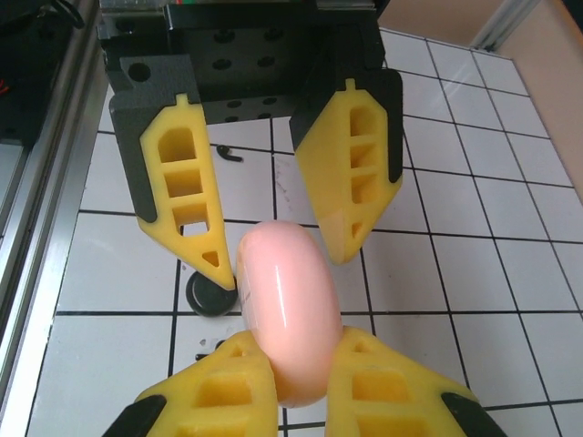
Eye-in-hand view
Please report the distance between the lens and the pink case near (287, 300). 7.8 centimeters
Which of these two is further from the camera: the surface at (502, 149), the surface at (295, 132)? the surface at (502, 149)
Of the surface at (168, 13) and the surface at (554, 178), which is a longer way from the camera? the surface at (554, 178)
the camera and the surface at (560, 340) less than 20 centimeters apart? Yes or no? no
